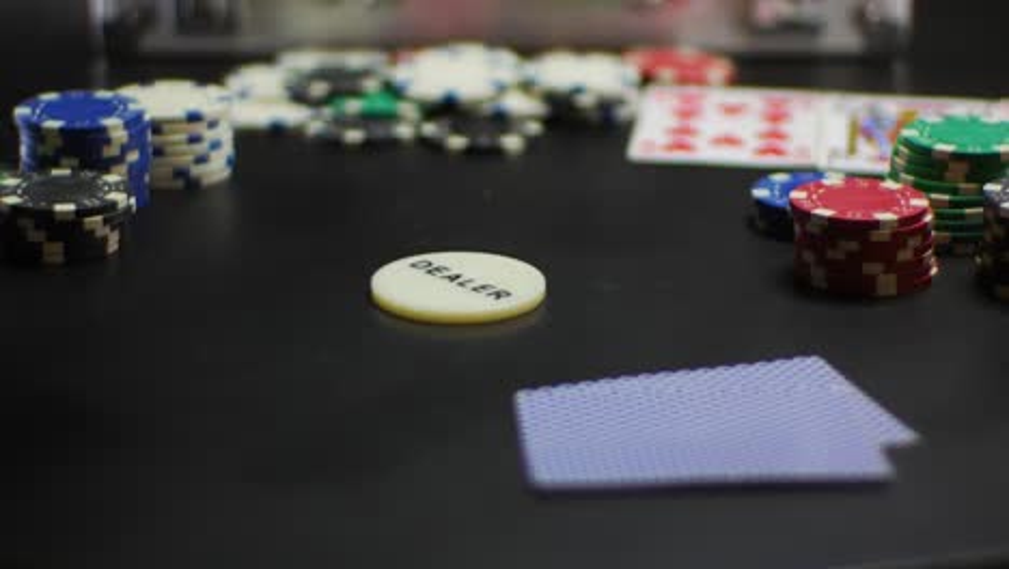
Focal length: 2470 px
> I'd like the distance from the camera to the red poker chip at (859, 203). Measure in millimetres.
Depth: 690 mm.
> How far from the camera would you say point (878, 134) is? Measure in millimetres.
Looks like 837 mm.
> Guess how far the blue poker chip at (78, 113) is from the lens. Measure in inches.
29.9 in from the camera.
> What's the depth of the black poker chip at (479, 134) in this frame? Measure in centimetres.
That's 83.8 cm.
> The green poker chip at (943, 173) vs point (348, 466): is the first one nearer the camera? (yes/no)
No.
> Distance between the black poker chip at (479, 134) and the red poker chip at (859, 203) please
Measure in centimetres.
Approximately 18.5 cm.
